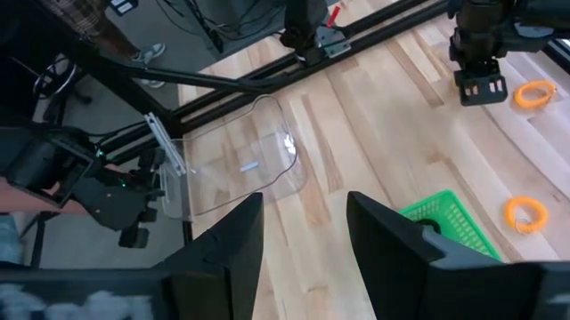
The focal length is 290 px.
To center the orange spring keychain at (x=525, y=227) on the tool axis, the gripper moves 32.5 centimetres right and 17.3 centimetres down.
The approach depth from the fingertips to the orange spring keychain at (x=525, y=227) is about 24.4 centimetres.
